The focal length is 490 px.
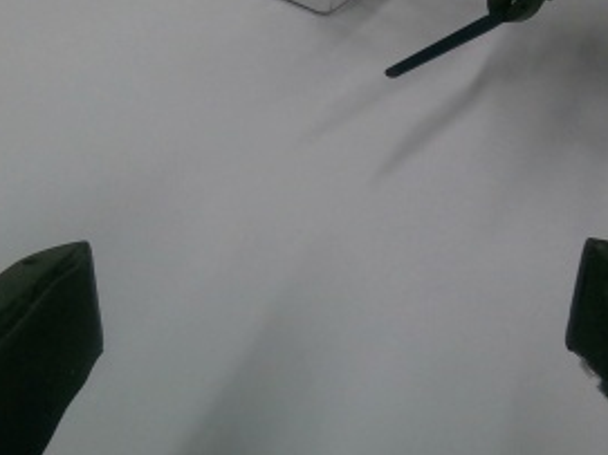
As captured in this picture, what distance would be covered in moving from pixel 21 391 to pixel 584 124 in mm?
313

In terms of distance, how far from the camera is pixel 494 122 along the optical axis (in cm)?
27.9

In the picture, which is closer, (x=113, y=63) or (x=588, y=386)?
(x=588, y=386)

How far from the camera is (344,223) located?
8.56 inches

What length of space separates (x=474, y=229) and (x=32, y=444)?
7.80 inches

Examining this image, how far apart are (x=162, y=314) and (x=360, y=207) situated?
0.327 ft

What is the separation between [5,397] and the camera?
62 mm

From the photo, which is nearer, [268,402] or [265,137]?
[268,402]

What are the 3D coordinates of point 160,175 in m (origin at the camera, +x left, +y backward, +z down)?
(0.066, -0.220, -0.024)

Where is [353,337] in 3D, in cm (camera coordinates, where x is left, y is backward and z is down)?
(-1.8, -18.2, 4.1)

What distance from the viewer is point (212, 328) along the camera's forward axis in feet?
0.580

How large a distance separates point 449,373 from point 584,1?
1.191 ft

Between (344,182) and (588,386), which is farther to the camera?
(344,182)

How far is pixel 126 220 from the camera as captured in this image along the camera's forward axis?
7.96 inches

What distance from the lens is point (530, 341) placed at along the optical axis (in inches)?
7.55

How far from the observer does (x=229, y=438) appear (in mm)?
154

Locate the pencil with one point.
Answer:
[438,50]

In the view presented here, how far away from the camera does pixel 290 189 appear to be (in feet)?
0.740
